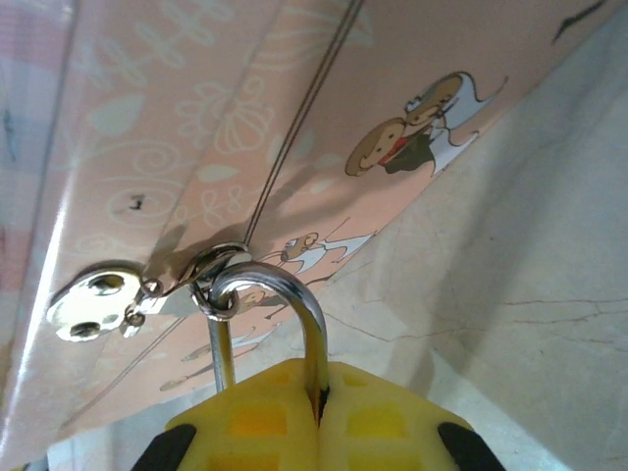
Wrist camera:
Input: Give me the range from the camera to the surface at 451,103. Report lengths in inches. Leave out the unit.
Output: 3.0
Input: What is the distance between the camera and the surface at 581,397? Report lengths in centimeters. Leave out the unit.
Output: 8.1
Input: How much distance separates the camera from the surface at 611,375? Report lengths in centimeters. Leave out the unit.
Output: 7.7
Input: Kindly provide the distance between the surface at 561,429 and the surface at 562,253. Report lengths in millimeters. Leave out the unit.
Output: 39
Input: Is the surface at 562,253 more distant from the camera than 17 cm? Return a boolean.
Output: false
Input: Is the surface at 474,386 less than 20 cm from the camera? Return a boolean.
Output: true
